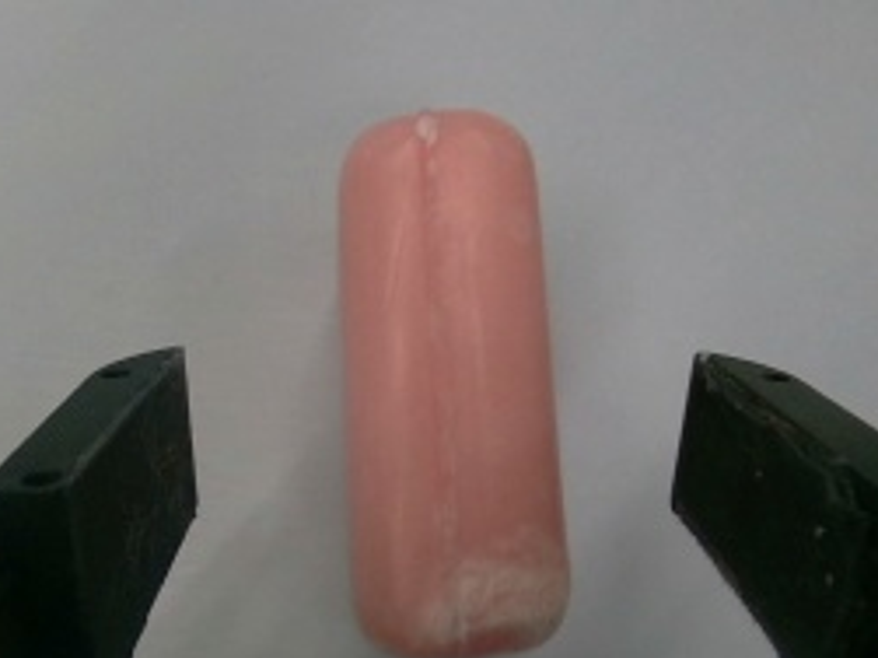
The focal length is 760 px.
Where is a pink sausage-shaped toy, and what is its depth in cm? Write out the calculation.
Position in the image: (452, 435)
Edges: (440, 113), (465, 654)
Apparent size = √((465 − 440)² + (654 − 113)²) = 542 px
True size ≈ 7.5 cm
Distance from the camera = focal length × true size / apparent size = 760 × 7.5 / 542 = 10.5 cm
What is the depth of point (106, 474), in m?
0.08
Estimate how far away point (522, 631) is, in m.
0.10
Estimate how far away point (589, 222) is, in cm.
16.4
